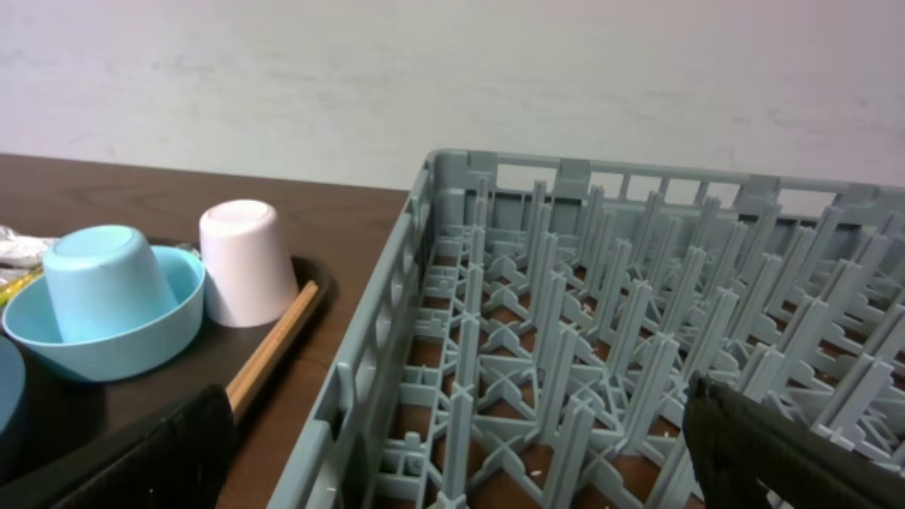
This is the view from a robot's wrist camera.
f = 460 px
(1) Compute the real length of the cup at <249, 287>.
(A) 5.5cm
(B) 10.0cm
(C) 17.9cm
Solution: (B)
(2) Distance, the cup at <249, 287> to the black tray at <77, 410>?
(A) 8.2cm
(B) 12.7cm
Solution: (B)
